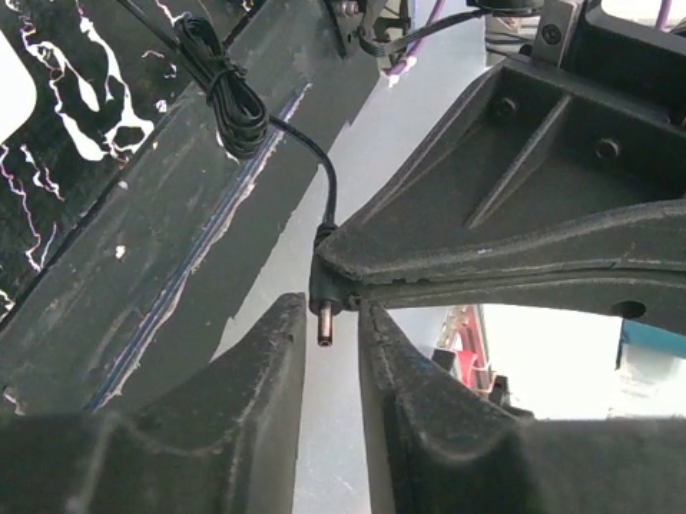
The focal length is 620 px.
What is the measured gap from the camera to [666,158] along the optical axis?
0.491 ft

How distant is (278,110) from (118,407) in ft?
0.631

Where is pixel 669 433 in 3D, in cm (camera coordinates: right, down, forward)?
(1.7, 0.9, 3.3)

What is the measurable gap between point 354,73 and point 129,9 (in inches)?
8.85

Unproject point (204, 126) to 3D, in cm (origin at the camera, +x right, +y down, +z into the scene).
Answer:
(-7.2, -6.7, 31.7)

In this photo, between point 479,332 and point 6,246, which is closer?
point 6,246

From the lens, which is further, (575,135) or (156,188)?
(156,188)

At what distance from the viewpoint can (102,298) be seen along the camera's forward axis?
0.906 feet

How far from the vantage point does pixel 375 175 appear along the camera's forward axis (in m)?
0.517

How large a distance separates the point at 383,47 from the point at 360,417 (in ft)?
1.060

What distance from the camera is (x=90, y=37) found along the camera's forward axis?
0.244m

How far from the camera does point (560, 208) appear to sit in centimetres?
15.1

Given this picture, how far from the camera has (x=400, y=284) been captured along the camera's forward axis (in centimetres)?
15.0

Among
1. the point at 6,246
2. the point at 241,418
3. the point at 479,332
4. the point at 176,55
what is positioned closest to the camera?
the point at 241,418

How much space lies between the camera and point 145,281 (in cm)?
29.8

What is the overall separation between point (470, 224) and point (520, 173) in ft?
0.065

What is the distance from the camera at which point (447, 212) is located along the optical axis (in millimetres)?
153
